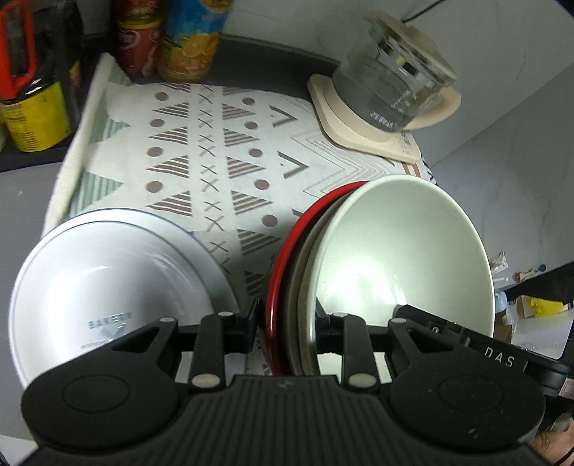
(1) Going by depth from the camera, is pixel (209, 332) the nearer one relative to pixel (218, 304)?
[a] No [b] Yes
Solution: [b]
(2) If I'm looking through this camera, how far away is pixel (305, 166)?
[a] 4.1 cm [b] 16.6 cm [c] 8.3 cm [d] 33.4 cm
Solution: [d]
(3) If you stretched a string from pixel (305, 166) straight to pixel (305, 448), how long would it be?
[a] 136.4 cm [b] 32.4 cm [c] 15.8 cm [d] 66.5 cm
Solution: [b]
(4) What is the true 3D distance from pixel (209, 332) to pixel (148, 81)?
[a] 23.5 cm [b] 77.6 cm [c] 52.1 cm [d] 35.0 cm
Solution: [d]
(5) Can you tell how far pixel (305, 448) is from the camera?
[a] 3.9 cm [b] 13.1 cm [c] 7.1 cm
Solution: [a]
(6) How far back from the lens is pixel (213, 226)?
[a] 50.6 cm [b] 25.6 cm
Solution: [b]
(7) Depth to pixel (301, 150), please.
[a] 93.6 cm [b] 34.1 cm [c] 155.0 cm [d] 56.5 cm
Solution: [b]
